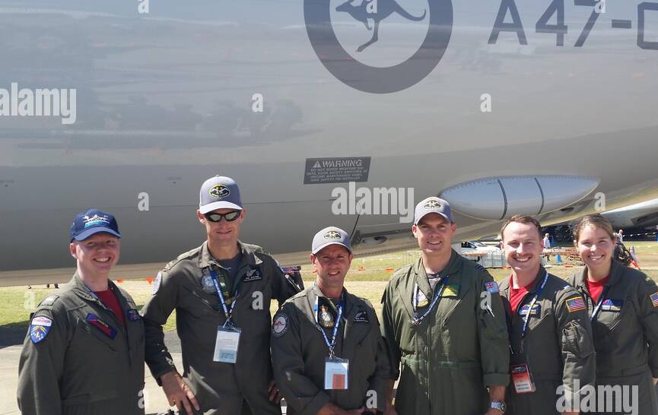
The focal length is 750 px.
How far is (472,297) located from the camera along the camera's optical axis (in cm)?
382

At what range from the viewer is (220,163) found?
580 cm

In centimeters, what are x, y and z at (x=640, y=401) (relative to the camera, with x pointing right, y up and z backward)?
(177, -111, -412)

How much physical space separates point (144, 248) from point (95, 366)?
102 inches

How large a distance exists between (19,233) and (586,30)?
486 cm

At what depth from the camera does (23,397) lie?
3.43 meters

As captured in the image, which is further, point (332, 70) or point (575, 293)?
point (332, 70)

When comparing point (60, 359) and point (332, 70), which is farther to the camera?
point (332, 70)

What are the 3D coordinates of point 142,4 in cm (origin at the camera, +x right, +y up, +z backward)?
(-133, 145, -549)

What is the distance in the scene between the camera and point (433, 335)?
12.6 feet

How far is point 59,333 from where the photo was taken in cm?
351

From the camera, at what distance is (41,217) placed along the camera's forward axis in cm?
566

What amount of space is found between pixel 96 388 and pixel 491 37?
4.16m

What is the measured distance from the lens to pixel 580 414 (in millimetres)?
4124

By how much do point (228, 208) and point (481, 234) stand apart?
3.74 meters

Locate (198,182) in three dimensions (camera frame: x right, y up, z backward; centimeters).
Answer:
(-99, 19, -581)

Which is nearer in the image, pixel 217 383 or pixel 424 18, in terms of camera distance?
pixel 217 383

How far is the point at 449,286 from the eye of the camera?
3.87 meters

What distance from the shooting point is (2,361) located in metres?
11.6

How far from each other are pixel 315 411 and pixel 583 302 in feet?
5.08

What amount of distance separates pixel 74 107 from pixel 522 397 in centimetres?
364
